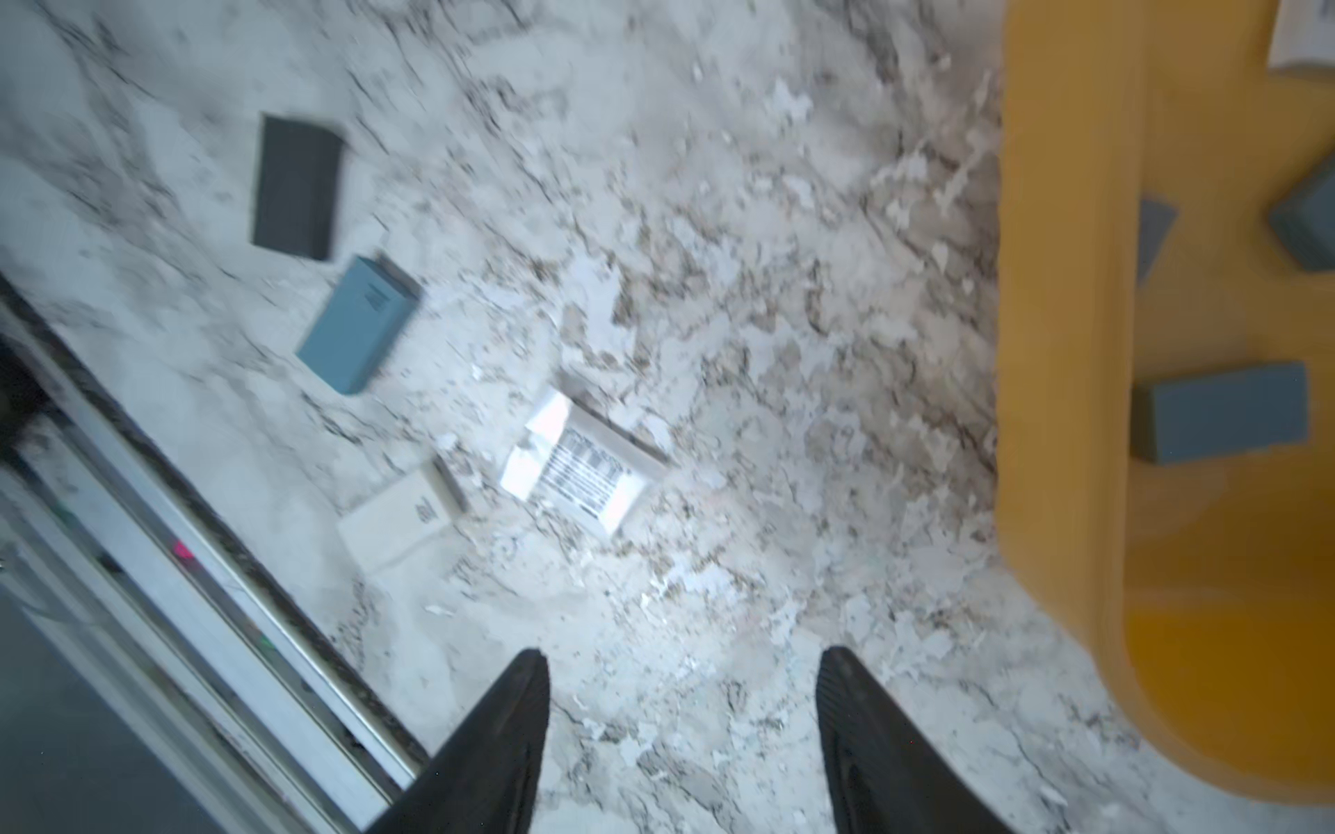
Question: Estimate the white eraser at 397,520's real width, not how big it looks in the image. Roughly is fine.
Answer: 1 inch

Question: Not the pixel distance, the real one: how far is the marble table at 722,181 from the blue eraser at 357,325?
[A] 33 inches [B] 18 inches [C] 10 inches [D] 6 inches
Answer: D

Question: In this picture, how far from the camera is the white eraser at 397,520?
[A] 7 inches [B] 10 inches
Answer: A

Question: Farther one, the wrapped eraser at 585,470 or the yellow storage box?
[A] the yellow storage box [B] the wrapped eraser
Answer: B

